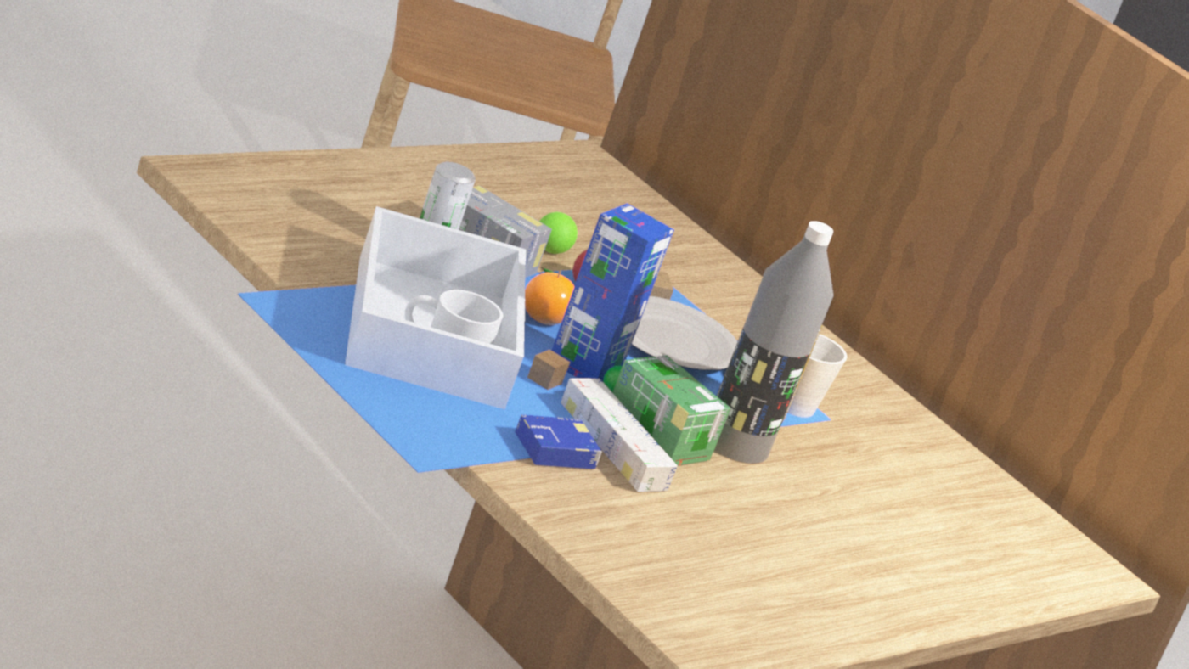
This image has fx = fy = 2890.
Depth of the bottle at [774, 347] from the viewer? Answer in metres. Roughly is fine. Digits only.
3.5
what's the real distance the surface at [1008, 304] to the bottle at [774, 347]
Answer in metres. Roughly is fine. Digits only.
0.5
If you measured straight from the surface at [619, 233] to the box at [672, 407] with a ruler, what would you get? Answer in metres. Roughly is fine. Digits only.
0.2
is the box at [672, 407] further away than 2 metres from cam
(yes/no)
Yes.
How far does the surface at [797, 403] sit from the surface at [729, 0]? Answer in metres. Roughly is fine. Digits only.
0.7
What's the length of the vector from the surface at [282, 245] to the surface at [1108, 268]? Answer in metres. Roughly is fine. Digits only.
1.1
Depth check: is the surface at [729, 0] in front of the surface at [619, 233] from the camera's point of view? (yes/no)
No.
